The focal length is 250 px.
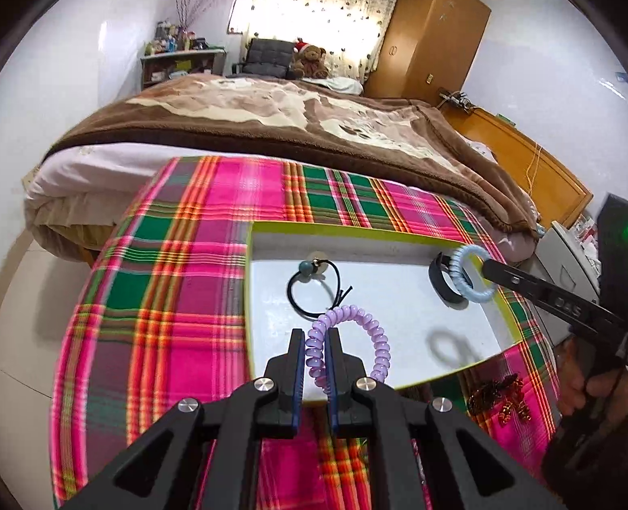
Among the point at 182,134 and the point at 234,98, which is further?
the point at 234,98

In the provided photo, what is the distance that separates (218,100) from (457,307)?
950 millimetres

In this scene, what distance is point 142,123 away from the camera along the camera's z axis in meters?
0.407

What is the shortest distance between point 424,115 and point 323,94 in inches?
27.41

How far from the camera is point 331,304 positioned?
209mm

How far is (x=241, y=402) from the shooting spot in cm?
6.3

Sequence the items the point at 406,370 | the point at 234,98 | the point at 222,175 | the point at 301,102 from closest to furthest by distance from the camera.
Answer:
the point at 406,370, the point at 222,175, the point at 234,98, the point at 301,102

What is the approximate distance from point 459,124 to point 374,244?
1.938m

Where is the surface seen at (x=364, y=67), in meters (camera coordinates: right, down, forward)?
(0.506, -1.929, 1.975)

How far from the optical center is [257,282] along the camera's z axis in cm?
20.7

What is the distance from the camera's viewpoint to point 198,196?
27.0cm

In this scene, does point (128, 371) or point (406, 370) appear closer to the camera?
point (128, 371)

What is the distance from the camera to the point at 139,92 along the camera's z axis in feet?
2.067

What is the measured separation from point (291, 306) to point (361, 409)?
0.452ft

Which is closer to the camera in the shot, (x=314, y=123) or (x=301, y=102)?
(x=314, y=123)

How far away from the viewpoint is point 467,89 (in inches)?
57.31

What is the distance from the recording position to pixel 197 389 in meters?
0.134

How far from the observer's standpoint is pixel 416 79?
1.508 metres

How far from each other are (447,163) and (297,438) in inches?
46.98

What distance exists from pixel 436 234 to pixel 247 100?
86.2cm

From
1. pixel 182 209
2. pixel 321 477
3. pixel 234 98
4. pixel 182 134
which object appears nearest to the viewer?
pixel 321 477

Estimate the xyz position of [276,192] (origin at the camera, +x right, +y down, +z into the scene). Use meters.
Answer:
(-0.049, -0.081, 0.311)

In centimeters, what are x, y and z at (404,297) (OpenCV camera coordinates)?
(9.1, 4.2, 23.5)
